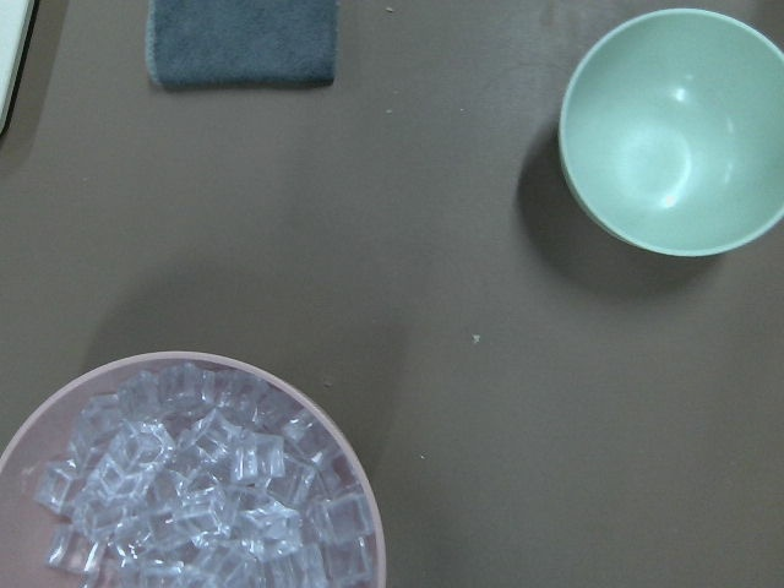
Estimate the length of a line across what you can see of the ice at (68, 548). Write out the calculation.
Physical size ≈ 2.6 cm
Opposite edges: (51, 543), (100, 559)
Apparent size = √((100 − 51)² + (559 − 543)²) = 52 px
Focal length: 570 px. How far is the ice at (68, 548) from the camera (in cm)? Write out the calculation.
Distance from the camera = focal length × physical size / apparent size = 570 × 2.6 / 52 = 28.5 cm
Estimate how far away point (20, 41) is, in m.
0.380
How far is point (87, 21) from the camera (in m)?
0.380
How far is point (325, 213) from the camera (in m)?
0.367
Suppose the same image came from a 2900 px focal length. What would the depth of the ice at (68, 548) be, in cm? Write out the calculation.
Distance from the camera = focal length × physical size / apparent size = 2900 × 2.6 / 52 = 145.0 cm
